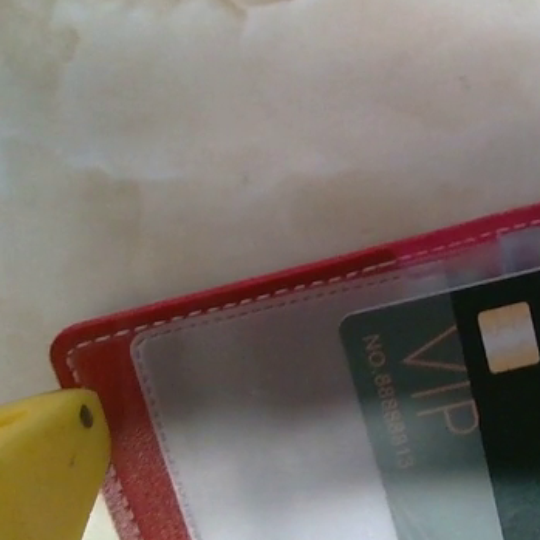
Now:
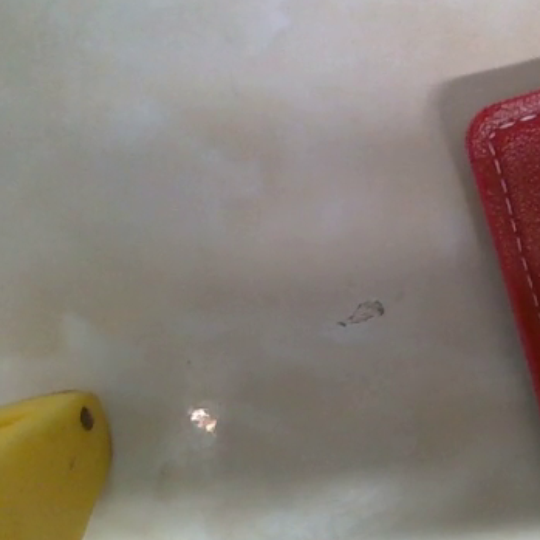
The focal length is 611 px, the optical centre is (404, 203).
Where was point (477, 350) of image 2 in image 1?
out of view
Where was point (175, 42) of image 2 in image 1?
out of view
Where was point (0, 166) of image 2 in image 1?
out of view
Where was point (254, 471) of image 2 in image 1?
out of view
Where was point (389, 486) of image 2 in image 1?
out of view
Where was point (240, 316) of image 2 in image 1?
out of view
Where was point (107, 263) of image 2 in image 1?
out of view
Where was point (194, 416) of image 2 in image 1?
out of view
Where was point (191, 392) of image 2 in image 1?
out of view
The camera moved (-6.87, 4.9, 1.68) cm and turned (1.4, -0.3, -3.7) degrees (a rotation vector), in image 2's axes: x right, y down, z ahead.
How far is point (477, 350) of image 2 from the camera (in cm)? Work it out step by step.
Match in image 1: out of view, so can't triangulate
Depth: about 9.5 cm
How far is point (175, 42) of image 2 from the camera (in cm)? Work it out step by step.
Match in image 1: out of view, so can't triangulate
Depth: about 8.6 cm
